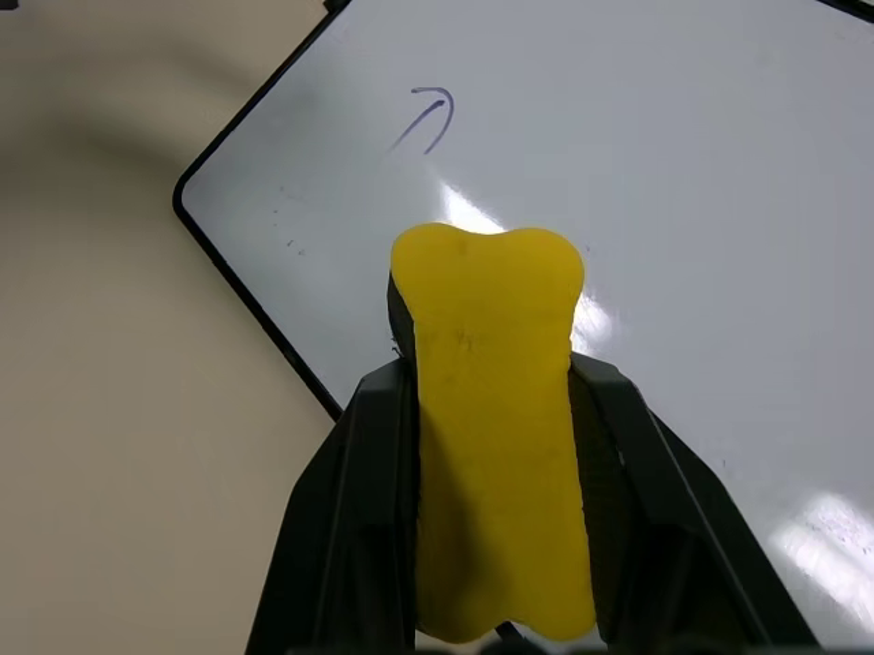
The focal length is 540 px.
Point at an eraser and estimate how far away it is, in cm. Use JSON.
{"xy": [497, 423], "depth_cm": 8.5}
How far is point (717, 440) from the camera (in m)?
0.148
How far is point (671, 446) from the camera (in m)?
0.072
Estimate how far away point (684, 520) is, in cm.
6.2
